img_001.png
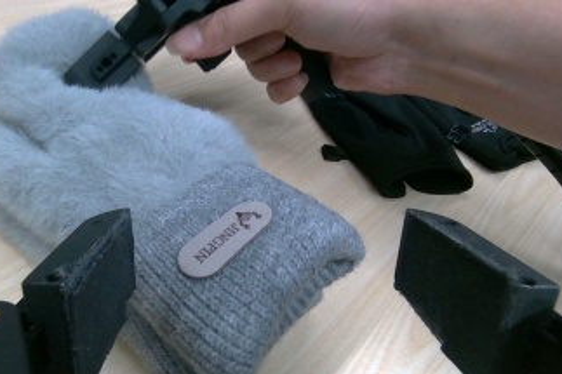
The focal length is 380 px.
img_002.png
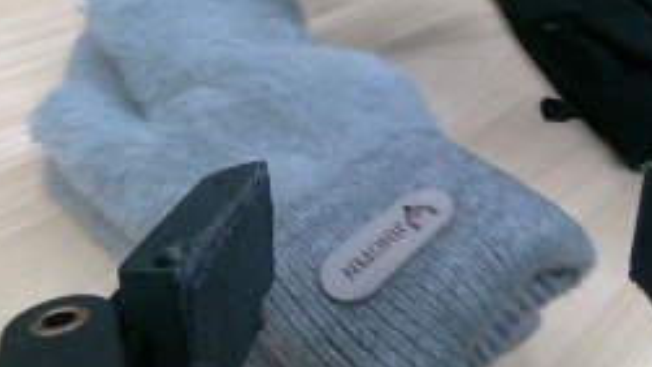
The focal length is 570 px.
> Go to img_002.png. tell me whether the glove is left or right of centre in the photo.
Right.
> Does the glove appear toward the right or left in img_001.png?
Left.
